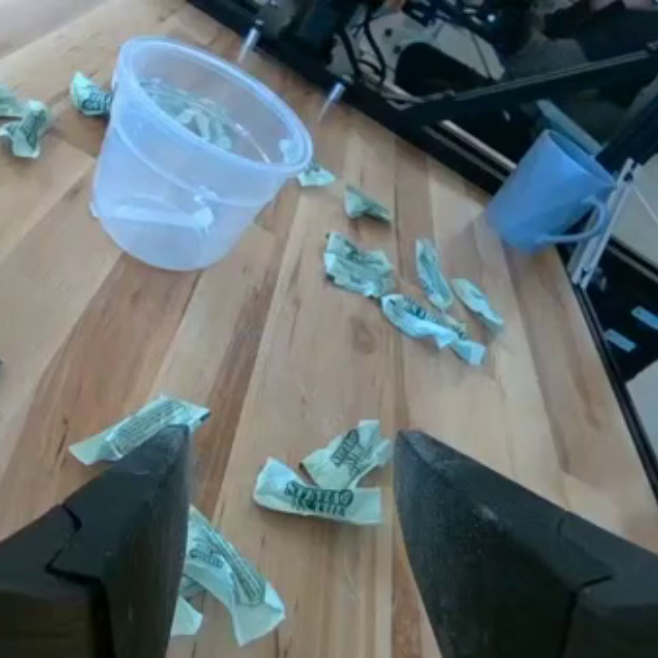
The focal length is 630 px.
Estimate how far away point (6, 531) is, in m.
0.214
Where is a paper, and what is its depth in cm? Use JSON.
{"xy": [130, 428], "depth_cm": 25.7}
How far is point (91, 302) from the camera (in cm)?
30.2
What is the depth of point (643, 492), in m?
0.440
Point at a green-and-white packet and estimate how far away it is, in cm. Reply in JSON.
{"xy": [221, 569], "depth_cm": 22.3}
